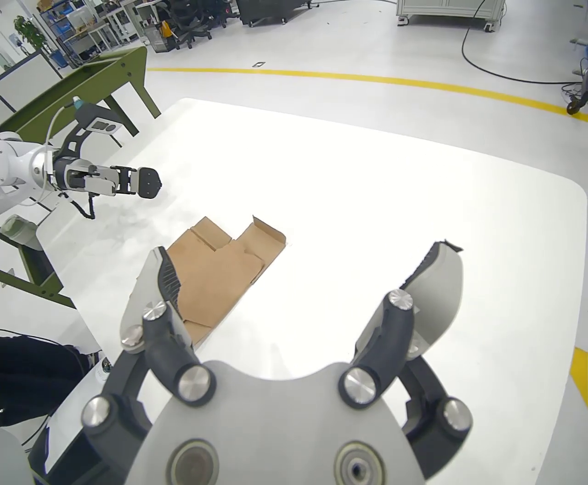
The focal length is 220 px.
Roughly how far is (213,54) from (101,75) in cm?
336.8

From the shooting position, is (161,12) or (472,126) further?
(161,12)

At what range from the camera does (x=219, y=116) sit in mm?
604

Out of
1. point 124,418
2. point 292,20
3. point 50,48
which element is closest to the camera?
point 124,418

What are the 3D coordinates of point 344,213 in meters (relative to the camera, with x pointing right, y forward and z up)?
(0.103, 0.351, 0.037)

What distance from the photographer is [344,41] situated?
227.1 centimetres

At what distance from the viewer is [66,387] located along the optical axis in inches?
27.07

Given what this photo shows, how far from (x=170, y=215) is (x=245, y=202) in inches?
6.43

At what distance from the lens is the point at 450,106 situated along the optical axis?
52.87 inches

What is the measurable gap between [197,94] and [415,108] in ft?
7.177

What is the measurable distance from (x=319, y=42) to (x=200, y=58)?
5.894 feet

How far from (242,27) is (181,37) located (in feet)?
3.727

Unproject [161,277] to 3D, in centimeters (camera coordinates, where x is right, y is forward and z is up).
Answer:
(-5.3, 9.8, -1.8)

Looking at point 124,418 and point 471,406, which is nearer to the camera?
point 124,418

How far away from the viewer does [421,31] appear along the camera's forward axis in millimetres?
2029

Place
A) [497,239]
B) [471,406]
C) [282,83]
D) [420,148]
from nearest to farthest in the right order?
[471,406] → [497,239] → [420,148] → [282,83]

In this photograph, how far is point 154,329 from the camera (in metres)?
0.072

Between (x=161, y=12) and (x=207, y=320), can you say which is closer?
(x=207, y=320)

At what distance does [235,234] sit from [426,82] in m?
2.029

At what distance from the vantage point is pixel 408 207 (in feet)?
1.078

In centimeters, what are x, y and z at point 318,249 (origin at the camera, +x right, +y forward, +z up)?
(5.7, 33.3, -2.0)

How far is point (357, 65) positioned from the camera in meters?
1.911

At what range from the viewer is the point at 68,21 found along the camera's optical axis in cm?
391.4
